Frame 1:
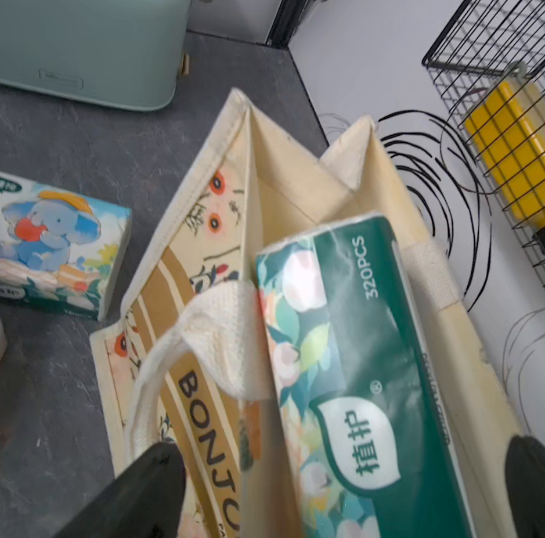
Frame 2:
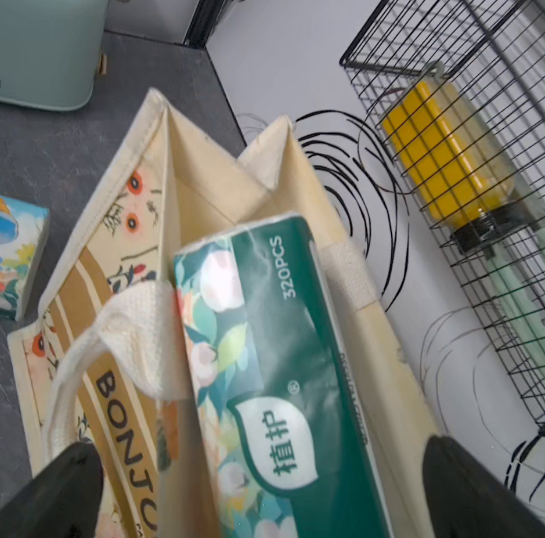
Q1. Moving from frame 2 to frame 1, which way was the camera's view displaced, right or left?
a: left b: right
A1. a

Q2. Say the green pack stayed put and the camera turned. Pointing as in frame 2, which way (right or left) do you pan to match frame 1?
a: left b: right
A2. a

